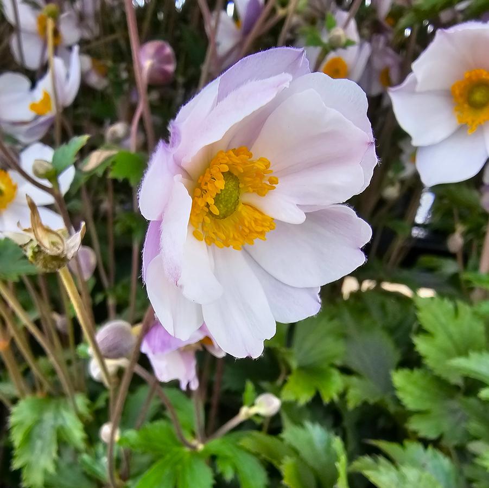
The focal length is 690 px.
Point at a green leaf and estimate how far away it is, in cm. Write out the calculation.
Position in the image: (448, 334)
Edges: (443, 299), (451, 382)
Size in pixels = √((451 − 443)² + (382 − 299)²) = 83 px
True size ≈ 2.8 cm
Depth = focal length × true size ÷ size in pixels = 690 × 2.8 ÷ 83 = 23.3 cm
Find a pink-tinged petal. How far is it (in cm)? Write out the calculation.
Position in the image: (314, 247)
Edges: (259, 263), (370, 232)
Size in pixels = √((370 − 259)² + (263 − 232)²) = 115 px
True size ≈ 2.7 cm
Depth = focal length × true size ÷ size in pixels = 690 × 2.7 ÷ 115 = 16.2 cm
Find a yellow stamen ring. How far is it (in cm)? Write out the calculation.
Position in the image: (227, 202)
Edges: (218, 246), (246, 148)
Size in pixels = √((246 − 218)² + (246 − 148)²) = 102 px
True size ≈ 2.4 cm
Depth = focal length × true size ÷ size in pixels = 690 × 2.4 ÷ 102 = 16.2 cm
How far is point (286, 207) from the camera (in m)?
0.15
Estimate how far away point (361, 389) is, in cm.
23.2
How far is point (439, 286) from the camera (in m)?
0.30
